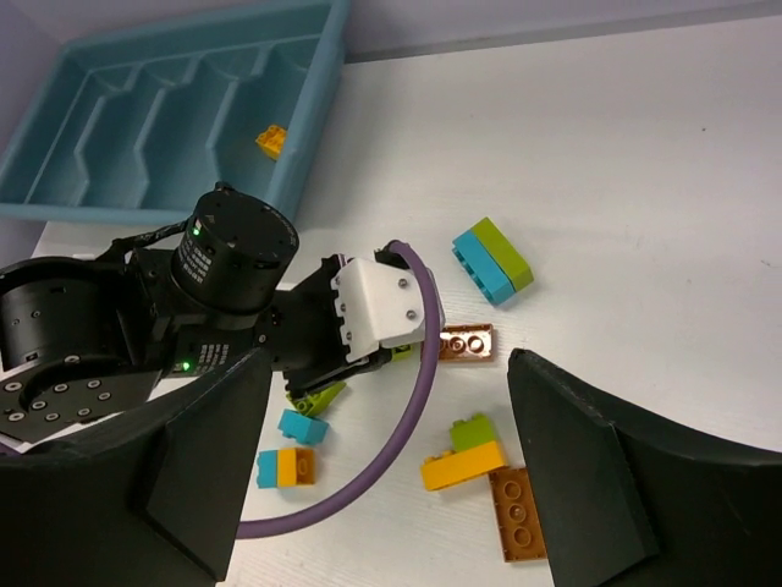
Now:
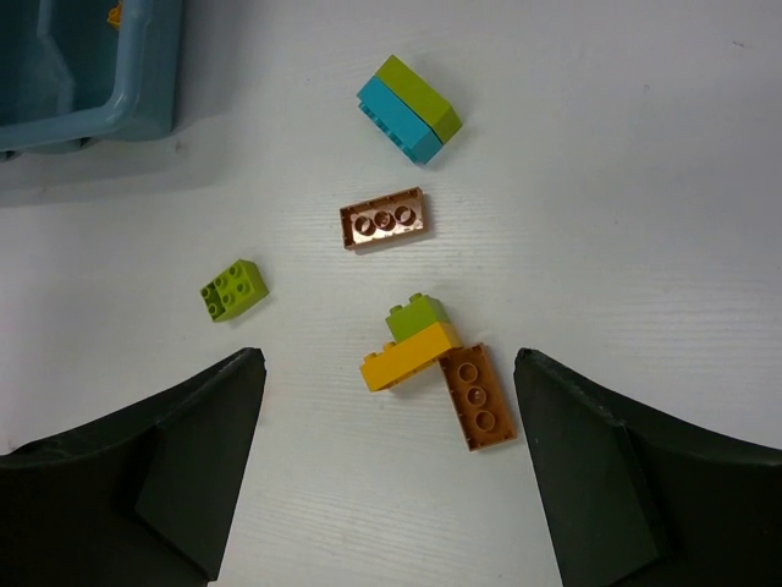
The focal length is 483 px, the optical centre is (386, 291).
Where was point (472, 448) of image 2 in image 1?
[507, 559]
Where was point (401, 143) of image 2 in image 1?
[483, 286]
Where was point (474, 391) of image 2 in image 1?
[515, 508]
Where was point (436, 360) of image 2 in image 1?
[486, 473]
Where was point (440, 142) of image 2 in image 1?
[514, 290]
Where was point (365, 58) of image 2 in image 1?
[461, 210]
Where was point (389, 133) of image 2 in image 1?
[473, 276]
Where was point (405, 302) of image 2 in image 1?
[467, 418]
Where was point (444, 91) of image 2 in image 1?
[522, 250]
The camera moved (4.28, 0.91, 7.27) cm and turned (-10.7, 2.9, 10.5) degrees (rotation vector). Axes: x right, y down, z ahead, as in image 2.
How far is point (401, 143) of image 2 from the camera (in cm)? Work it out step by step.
In image 1: (483, 286)
Lens distortion: small
With the camera's turn undone = (483, 286) rotated by (10.7, -2.9, -10.5) degrees = (449, 180)
Parallax in x = 449 - 401 = 48 px
Pixels from centre = 449 - 386 = 63 px
Depth = (focal length * move right - pixels from centre * move ahead) / parallax = (483 * 4.28 - 63 * 7.27) / 48 = (2067.24 - 458.01) / 48 = 1609.23 / 48 = 33.5 cm
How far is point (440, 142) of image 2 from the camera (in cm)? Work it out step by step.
In image 1: (514, 290)
Lens distortion: small
With the camera's turn undone = (514, 290) rotated by (10.7, -2.9, -10.5) degrees = (480, 178)
Parallax in x = 480 - 440 = 40 px
Pixels from centre = 480 - 386 = 94 px
Depth = (focal length * move right - pixels from centre * move ahead) / parallax = (483 * 4.28 - 94 * 7.27) / 40 = (2067.24 - 683.38) / 40 = 1383.86 / 40 = 34.6 cm
